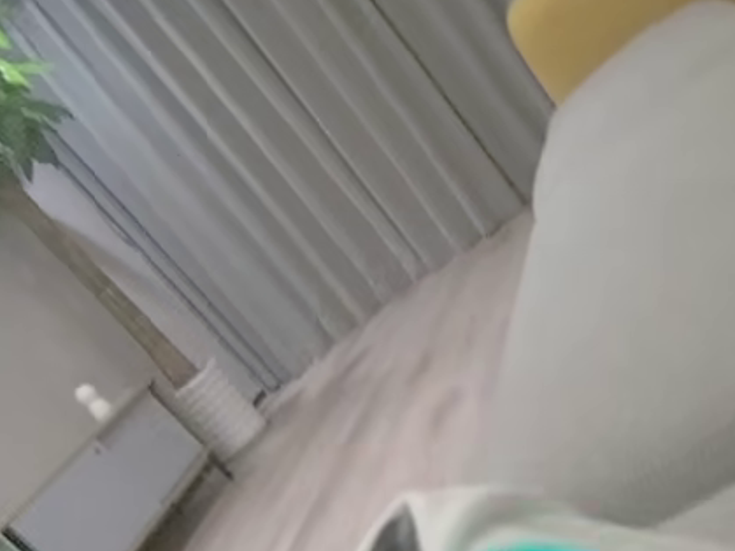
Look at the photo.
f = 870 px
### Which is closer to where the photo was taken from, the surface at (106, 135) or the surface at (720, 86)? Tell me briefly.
The surface at (720, 86).

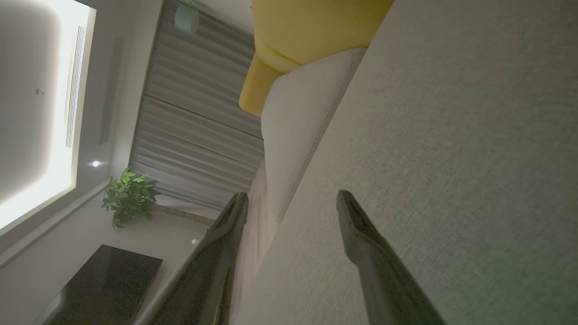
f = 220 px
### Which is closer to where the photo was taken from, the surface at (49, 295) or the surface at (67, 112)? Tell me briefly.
The surface at (49, 295).

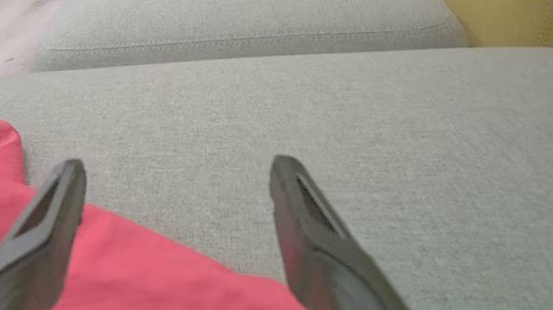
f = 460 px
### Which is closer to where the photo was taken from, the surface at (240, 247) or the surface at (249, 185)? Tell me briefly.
The surface at (240, 247).

